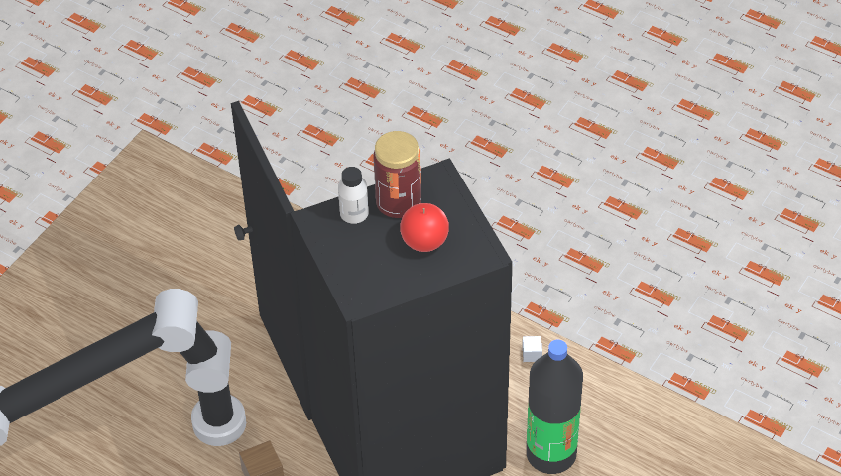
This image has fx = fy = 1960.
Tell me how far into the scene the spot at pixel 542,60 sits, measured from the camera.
515 cm.

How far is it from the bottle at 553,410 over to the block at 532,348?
29 cm.

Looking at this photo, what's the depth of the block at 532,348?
348 cm.

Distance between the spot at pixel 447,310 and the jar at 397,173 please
22 cm.

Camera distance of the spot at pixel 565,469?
336 cm.

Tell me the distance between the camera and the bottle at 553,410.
320 cm.

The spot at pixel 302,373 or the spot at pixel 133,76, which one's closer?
The spot at pixel 302,373.

